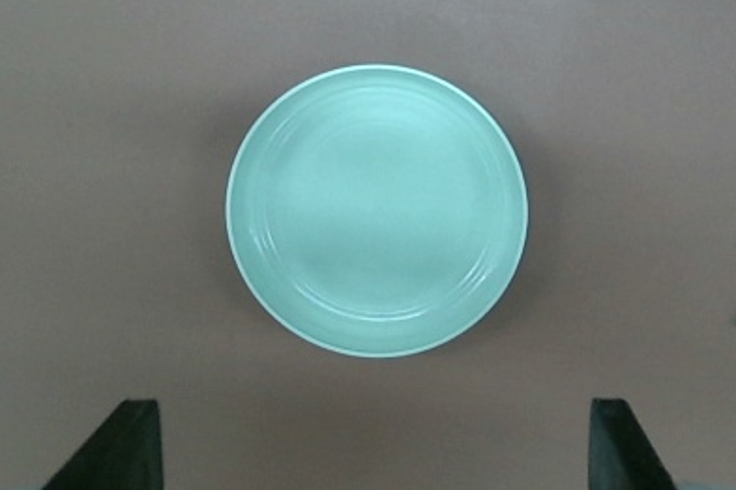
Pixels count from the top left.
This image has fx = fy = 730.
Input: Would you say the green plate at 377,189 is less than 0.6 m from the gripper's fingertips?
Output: yes
